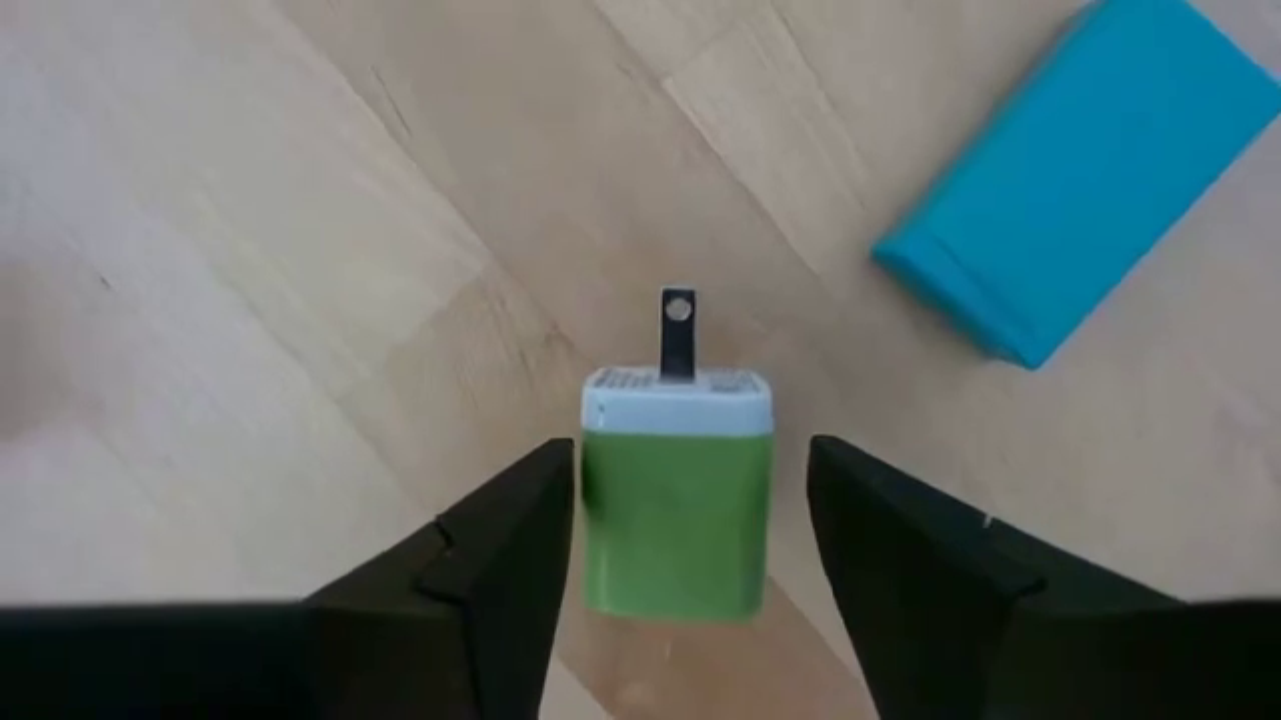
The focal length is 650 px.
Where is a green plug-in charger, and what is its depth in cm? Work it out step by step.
Position in the image: (673, 495)
Opposite edges: (677, 289), (677, 619)
Size in the image = 619 - 289 = 330 px
Real size: about 5.6 cm
Depth = focal length * real size / size in the image = 650 * 5.6 / 330 = 11.0 cm
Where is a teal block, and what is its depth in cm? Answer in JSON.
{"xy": [1083, 181], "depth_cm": 11.1}
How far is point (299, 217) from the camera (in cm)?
13.4
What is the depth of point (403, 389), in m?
0.137
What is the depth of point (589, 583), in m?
0.108
